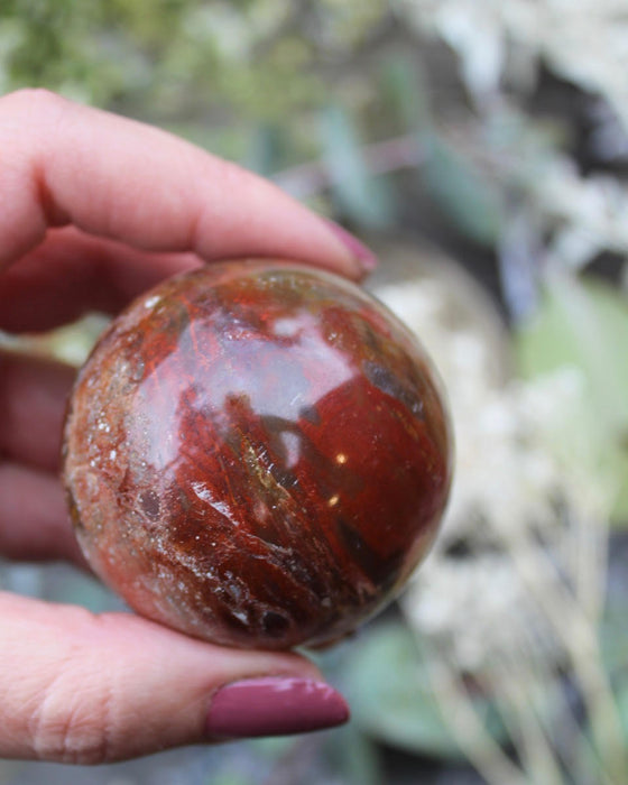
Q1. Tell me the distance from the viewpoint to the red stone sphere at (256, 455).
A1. I'd estimate 14.9cm.

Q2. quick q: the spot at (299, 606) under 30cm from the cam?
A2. yes

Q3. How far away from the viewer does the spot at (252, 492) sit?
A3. That's 14.9cm.

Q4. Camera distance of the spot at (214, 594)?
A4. Looks like 15.2cm.

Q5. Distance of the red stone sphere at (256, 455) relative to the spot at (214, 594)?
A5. Straight line: 1.9cm.

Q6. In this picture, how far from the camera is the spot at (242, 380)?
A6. Its depth is about 15.1cm.

